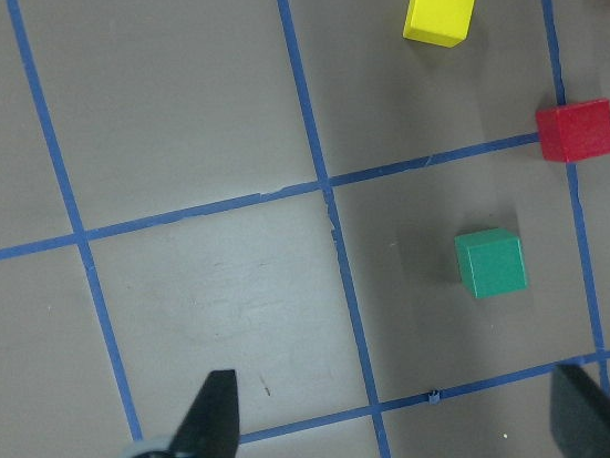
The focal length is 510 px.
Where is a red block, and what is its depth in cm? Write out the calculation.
Position in the image: (577, 131)
Edges: (572, 105), (581, 158)
Apparent span = sqrt((581 - 572)^2 + (158 - 105)^2) = 54 px
Real span ≈ 4.8 cm
Depth = focal length * real span / apparent span = 510 * 4.8 / 54 = 45.3 cm
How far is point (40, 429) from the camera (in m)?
0.514
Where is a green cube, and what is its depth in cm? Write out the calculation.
Position in the image: (492, 264)
Edges: (485, 231), (497, 294)
Apparent span = sqrt((497 - 485)^2 + (294 - 231)^2) = 64 px
Real span ≈ 6.1 cm
Depth = focal length * real span / apparent span = 510 * 6.1 / 64 = 48.6 cm
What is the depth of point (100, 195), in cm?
48.7
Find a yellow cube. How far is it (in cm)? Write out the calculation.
Position in the image: (442, 0)
Edges: (410, 2), (471, 16)
Apparent span = sqrt((471 - 410)^2 + (16 - 2)^2) = 63 px
Real span ≈ 5.3 cm
Depth = focal length * real span / apparent span = 510 * 5.3 / 63 = 42.9 cm
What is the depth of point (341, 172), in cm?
49.7
